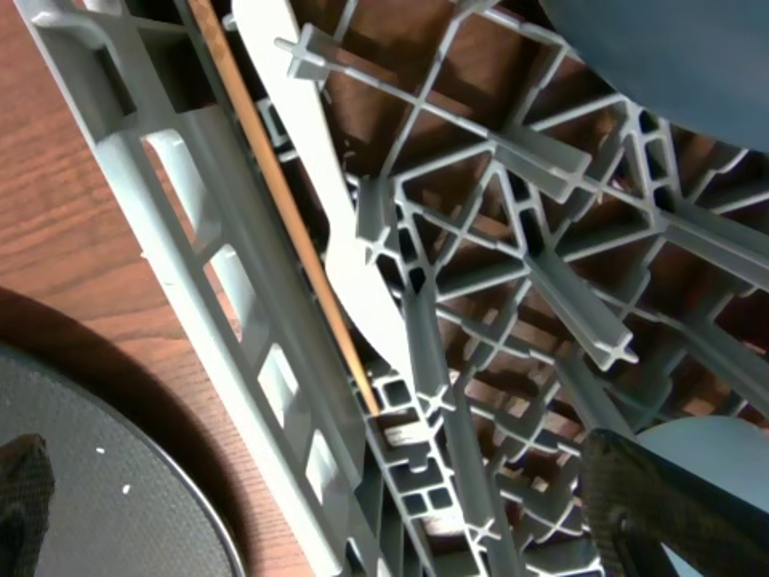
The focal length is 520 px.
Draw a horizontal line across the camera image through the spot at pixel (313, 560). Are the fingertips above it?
yes

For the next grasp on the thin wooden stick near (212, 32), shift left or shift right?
left

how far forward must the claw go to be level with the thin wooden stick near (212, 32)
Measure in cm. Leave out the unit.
14.4

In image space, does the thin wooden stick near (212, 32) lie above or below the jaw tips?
above

